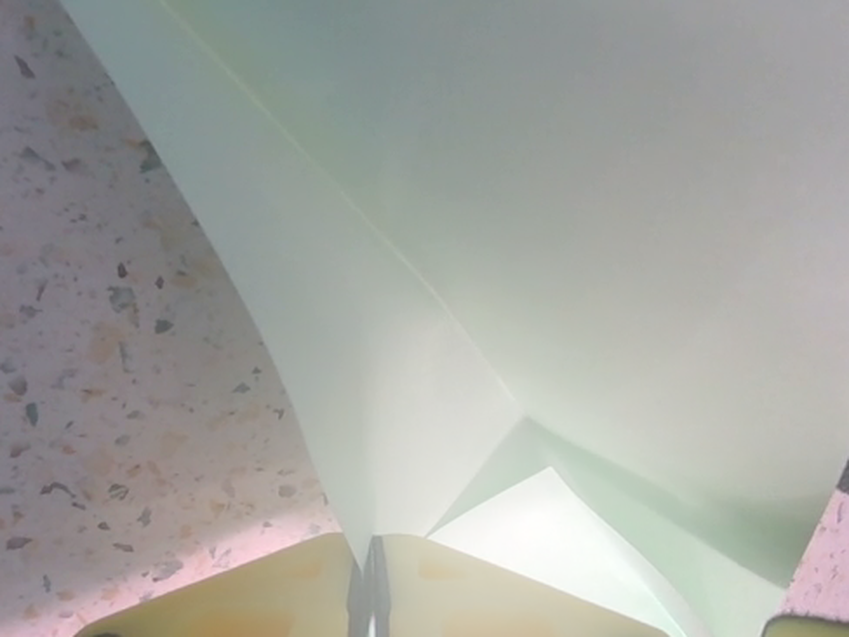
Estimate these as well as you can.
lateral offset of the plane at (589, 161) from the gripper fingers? Right 3.4 cm.
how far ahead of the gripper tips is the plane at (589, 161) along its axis About 3.9 cm.
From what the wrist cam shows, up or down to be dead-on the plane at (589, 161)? Up.
